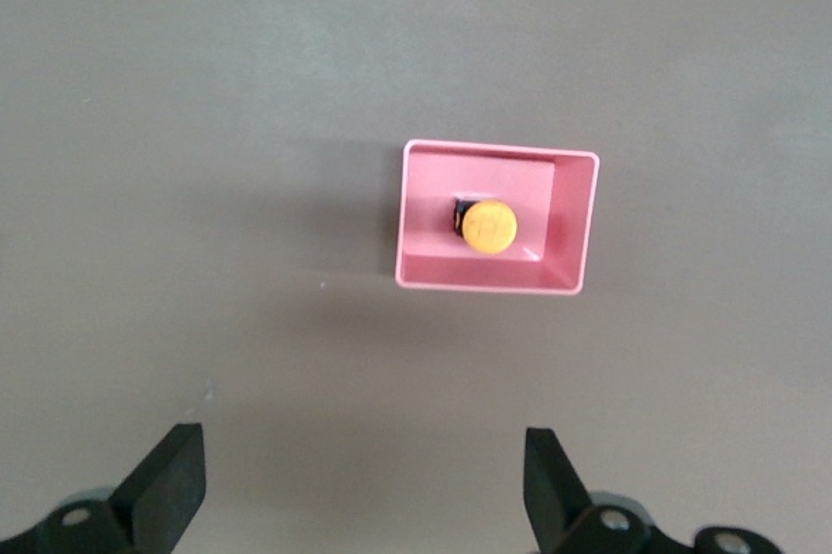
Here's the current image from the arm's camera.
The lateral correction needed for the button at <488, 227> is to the right.
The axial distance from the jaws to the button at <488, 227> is 233 millimeters.
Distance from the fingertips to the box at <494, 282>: 280 millimeters.
